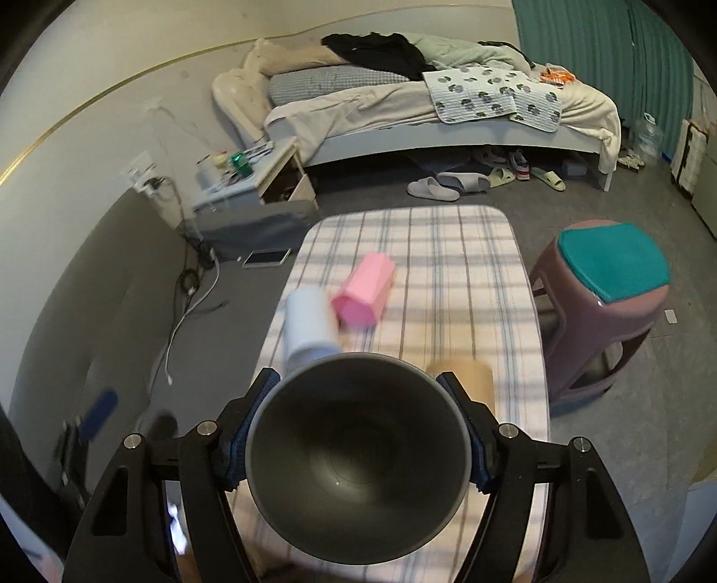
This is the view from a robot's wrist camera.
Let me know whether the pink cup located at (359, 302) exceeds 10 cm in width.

no

